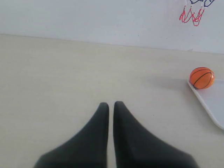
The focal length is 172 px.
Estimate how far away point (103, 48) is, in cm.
64.7
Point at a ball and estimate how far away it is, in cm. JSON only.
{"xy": [202, 78], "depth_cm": 44.9}
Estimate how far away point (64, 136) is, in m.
0.31
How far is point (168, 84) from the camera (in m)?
0.49
